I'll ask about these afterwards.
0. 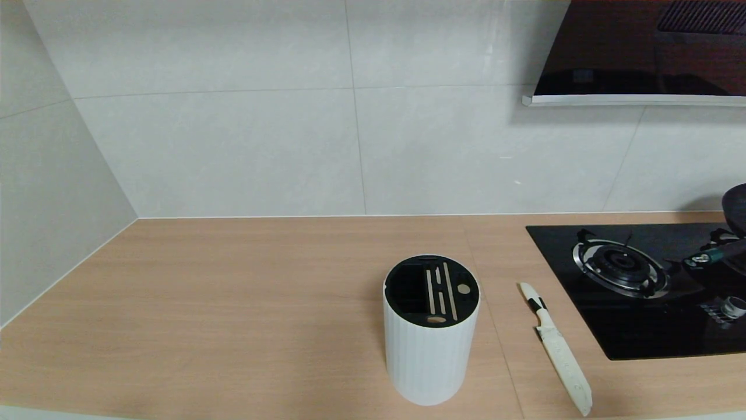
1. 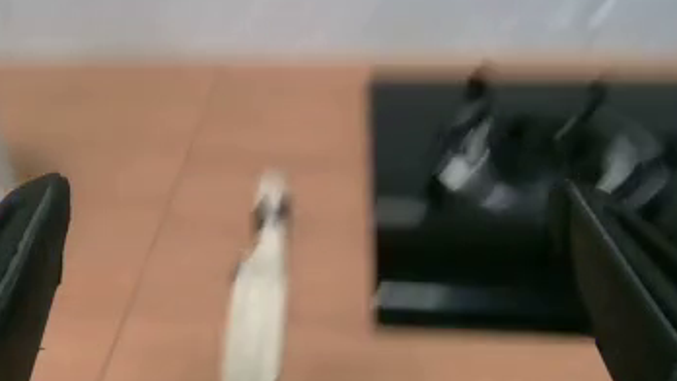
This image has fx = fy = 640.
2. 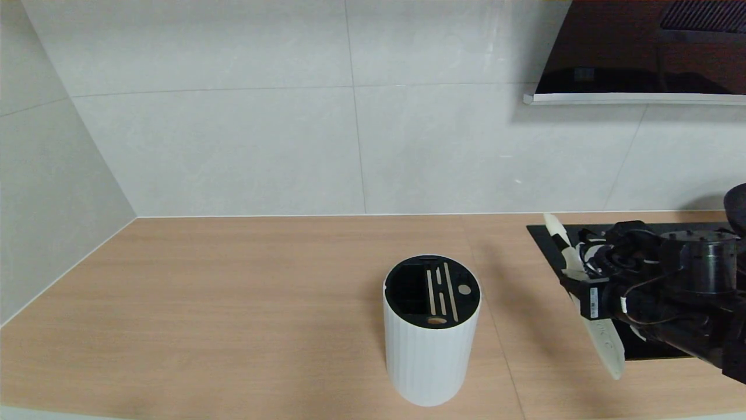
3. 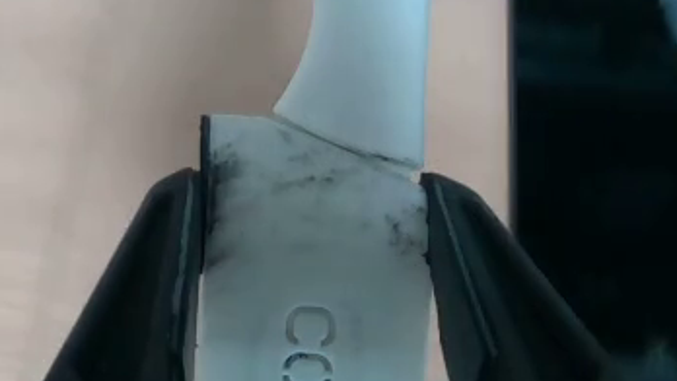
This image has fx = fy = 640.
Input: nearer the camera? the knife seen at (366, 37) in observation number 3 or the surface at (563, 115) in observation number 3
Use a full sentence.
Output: Weighing the knife seen at (366, 37) in observation number 3 against the surface at (563, 115) in observation number 3 for camera distance, the nearer is the knife seen at (366, 37) in observation number 3.
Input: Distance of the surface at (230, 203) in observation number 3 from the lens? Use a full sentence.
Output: In camera coordinates, the surface at (230, 203) in observation number 3 has a depth of 0.129 metres.
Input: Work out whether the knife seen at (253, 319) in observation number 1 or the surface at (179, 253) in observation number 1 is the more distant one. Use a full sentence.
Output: Looking at the knife seen at (253, 319) in observation number 1 and the surface at (179, 253) in observation number 1, the one further back is the surface at (179, 253) in observation number 1.
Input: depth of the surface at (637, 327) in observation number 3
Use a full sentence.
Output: The depth of the surface at (637, 327) in observation number 3 is 0.308 metres.
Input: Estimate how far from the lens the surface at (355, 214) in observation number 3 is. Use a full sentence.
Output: The depth of the surface at (355, 214) in observation number 3 is 0.131 metres.
